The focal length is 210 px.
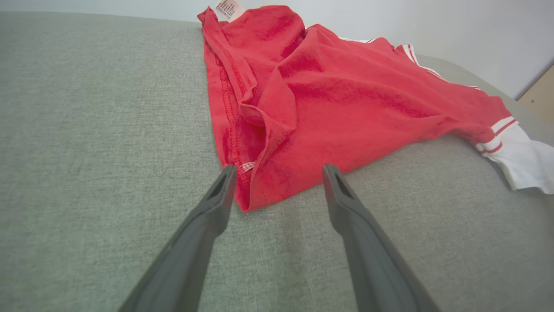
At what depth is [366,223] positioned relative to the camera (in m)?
0.072

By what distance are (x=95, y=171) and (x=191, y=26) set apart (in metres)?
0.276

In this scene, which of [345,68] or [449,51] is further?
[449,51]

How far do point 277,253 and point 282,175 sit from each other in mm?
54

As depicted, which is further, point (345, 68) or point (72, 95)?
point (345, 68)

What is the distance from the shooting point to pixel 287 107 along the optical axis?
0.597 ft

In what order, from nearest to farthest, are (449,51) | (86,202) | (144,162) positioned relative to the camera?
(86,202)
(144,162)
(449,51)

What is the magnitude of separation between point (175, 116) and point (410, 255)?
0.668 ft

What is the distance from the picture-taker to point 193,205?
129mm

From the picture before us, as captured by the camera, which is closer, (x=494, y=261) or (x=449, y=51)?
(x=494, y=261)

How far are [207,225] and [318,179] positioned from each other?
0.104 meters

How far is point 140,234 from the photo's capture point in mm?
114

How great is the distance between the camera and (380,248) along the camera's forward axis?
0.210 ft

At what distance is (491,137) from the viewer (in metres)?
0.213

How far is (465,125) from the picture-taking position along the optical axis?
8.57 inches

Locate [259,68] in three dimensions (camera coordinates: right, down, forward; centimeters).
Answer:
(-1.8, -10.0, 21.3)

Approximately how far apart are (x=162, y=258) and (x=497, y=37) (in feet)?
3.933

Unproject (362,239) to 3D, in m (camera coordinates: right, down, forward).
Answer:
(0.028, 0.024, 0.069)

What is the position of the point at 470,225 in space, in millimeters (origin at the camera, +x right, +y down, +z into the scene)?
(162, 51, 168)

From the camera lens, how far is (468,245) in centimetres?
15.8

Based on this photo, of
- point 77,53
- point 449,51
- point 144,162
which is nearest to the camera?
point 144,162

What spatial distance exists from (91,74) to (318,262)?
0.793ft

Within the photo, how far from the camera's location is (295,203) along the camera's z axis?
14.5 centimetres
